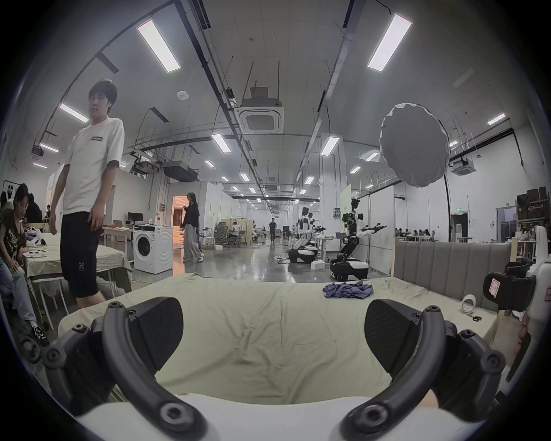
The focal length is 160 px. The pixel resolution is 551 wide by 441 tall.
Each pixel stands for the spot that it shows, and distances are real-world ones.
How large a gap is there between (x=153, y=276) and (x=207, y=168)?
7.148m

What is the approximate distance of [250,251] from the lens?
20.862ft

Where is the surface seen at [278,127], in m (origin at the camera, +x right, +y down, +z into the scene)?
(0.078, -2.246, 3.482)

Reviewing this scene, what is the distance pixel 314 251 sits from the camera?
4.734 metres

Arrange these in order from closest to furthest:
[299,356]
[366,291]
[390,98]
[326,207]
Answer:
[299,356] → [366,291] → [390,98] → [326,207]

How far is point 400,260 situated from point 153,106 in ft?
26.261

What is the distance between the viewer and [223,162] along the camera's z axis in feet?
26.416

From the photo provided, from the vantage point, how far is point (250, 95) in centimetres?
444.3

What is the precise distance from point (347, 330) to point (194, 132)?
7940mm

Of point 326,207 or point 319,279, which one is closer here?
point 319,279

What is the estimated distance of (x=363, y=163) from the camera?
25.124 feet

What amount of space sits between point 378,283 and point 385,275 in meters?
2.106

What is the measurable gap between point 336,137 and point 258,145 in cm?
481.7

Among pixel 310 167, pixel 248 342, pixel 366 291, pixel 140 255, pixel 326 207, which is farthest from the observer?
pixel 310 167

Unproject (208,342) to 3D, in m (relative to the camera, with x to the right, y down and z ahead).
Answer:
(-0.240, 0.430, 0.444)

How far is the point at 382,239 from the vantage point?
2927mm

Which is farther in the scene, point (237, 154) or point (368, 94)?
point (237, 154)

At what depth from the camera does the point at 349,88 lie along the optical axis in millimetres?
3704

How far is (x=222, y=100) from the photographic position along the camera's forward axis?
112.47 inches

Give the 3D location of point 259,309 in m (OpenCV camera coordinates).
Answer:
(-0.085, 0.460, 0.773)

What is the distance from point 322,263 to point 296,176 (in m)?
6.179

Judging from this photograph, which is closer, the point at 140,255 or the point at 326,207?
the point at 140,255

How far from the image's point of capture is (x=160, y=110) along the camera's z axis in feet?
14.378
